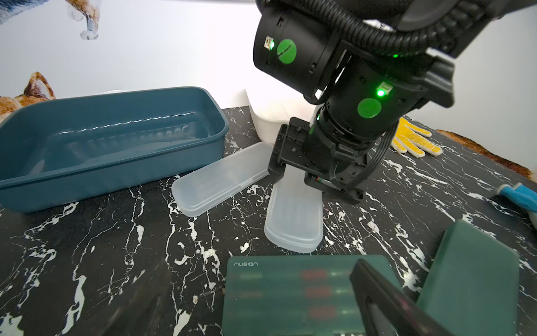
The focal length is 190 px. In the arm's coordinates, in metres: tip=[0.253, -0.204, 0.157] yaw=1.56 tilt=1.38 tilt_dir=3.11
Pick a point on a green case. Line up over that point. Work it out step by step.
Green case: at (468, 296)
Where the gripper would land: below the image
Gap right in the image ~ 0.239 m
Gap up in the image ~ 0.036 m
Image right, in the arm's axes = (cos(yaw), sin(yaw)) = (cos(1.56), sin(1.56)) = (0.011, 1.000)
Image up, in the arm's axes = (-sin(yaw), cos(yaw)) = (-1.000, 0.011)
Move = gap right * image right + gap up * image up = 0.239 * (0.011, 1.000) + 0.036 * (-1.000, 0.011) = (-0.033, 0.239) m
Target = tip + move = (0.253, -0.204) + (-0.033, 0.239) = (0.220, 0.035) m
Distance to move = sqrt((-0.033)**2 + 0.239**2) = 0.241 m
Lined up before moving (within 0.02 m)? 0.241 >= 0.02, so no
